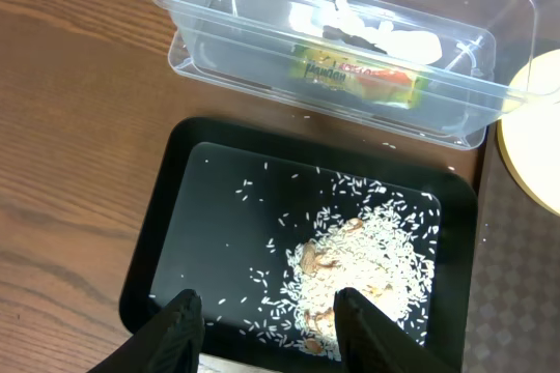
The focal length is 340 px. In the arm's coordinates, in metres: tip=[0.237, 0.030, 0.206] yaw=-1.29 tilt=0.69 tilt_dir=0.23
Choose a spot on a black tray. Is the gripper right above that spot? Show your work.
Black tray: pixel (215, 236)
Spot straight below the gripper: (252, 279)
Gap right in the picture ~ -0.036 m
Gap up in the picture ~ 0.038 m
Picture right, in the arm's axes = (cos(yaw), sin(yaw)) = (cos(-1.29), sin(-1.29)) = (0.277, -0.961)
Picture up, in the arm's axes = (-sin(yaw), cos(yaw)) = (0.961, 0.277)
Move = gap right * picture right + gap up * picture up = -0.036 * (0.277, -0.961) + 0.038 * (0.961, 0.277) = (0.027, 0.045) m
Target = tip + move = (0.237, 0.030) + (0.027, 0.045) = (0.264, 0.075) m
Distance to move = sqrt(0.027**2 + 0.045**2) = 0.052 m
Lined up (within 0.02 m)? 0.052 >= 0.02, so no
